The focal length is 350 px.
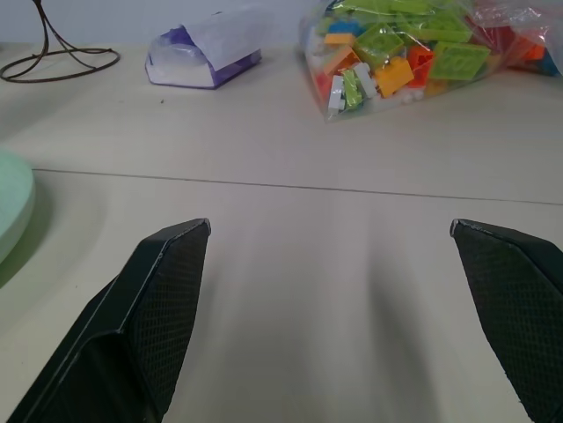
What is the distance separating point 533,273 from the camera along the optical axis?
6.8cm

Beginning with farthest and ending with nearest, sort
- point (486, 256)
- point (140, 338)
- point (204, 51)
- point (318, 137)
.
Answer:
1. point (204, 51)
2. point (318, 137)
3. point (486, 256)
4. point (140, 338)

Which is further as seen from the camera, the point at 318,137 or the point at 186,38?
the point at 186,38

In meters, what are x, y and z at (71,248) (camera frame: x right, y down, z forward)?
(-0.113, 0.021, 0.191)

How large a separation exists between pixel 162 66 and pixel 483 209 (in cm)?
36.1

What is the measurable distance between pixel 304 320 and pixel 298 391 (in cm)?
3.1

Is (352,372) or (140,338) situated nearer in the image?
(140,338)

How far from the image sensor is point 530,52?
1.225ft

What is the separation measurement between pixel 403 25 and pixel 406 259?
0.802 feet

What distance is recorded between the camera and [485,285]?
0.285 ft

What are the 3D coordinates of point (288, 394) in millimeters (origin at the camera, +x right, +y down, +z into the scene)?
(5, 67, 126)

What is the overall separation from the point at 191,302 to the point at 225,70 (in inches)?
14.84

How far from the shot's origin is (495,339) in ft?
0.268

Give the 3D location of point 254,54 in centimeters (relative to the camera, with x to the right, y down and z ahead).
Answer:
(-2.9, -20.6, 46.1)

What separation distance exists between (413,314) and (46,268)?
0.597 ft

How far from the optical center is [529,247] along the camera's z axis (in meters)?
0.073

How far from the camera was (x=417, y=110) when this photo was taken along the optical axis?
13.30 inches

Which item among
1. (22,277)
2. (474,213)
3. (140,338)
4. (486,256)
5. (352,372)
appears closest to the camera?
(140,338)

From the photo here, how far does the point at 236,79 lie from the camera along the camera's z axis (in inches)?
17.10

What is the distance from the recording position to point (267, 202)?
0.222 metres

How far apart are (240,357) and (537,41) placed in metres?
0.390

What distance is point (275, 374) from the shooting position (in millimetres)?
132

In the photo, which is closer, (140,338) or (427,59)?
(140,338)
